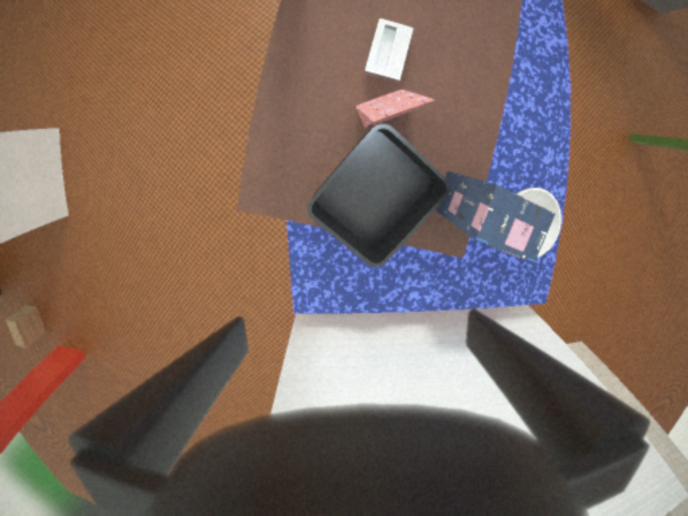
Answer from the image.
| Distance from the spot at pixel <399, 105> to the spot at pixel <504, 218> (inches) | 7.5 inches |
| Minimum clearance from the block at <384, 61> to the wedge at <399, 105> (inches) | 0.5 inches |
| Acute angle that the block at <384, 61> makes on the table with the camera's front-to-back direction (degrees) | 15 degrees |
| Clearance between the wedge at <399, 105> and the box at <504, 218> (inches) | 4.6 inches |
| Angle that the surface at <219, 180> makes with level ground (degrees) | 0 degrees |
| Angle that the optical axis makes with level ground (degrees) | 70 degrees |
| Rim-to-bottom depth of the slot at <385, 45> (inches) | 0.7 inches |
